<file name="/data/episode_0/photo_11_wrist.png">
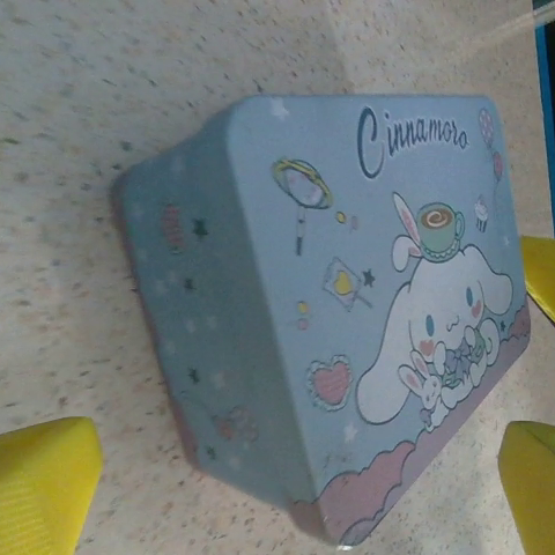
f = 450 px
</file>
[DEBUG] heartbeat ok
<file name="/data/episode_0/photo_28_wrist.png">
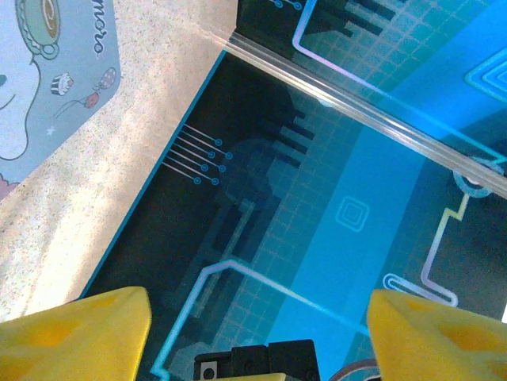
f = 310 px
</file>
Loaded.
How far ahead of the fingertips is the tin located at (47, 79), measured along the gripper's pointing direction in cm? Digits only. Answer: 10.3
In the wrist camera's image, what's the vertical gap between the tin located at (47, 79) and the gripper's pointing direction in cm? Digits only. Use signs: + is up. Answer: 5.1
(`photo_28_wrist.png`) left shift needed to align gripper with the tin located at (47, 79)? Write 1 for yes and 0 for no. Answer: 1
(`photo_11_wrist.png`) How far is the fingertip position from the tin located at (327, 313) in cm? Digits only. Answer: 4.2
